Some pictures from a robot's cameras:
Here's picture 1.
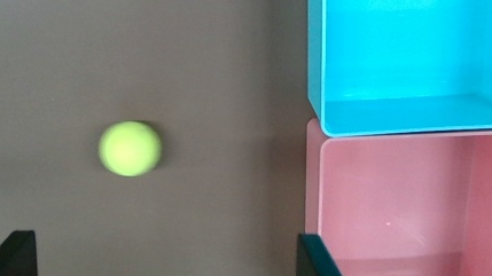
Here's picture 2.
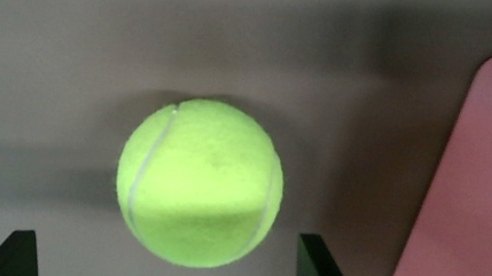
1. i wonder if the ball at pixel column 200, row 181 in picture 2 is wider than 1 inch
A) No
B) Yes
B
